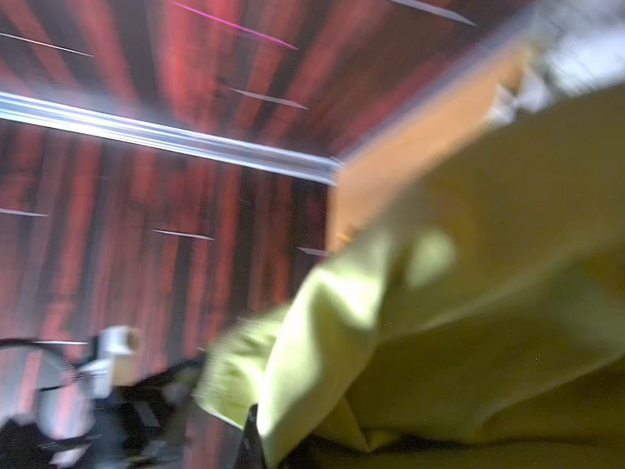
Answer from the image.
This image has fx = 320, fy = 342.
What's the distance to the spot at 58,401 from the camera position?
555 mm
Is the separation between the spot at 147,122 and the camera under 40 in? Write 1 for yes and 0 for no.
1
